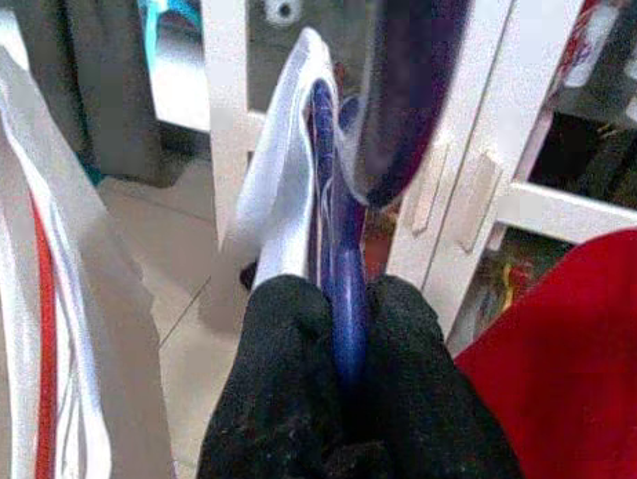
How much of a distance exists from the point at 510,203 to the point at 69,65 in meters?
0.874

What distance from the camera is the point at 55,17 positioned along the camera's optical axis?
100.4 centimetres

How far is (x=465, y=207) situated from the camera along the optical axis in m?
0.705

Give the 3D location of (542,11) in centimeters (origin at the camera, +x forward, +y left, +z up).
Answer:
(55.4, -21.8, 22.2)

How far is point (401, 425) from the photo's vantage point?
0.063 meters

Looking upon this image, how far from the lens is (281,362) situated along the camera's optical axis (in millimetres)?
68

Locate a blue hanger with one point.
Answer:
(339, 193)

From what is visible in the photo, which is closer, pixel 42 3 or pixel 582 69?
pixel 582 69

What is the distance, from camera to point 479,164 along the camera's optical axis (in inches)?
26.83

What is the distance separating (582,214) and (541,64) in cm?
20.0

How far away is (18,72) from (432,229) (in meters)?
0.585

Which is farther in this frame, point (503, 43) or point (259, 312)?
point (503, 43)

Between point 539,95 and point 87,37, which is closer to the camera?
point 539,95

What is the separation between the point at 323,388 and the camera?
0.224ft

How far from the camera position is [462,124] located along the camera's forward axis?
2.167 ft

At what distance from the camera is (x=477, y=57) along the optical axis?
23.70 inches

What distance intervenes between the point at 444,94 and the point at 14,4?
116.1cm

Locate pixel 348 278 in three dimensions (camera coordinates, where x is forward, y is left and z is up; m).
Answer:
(0.084, -0.004, -0.006)
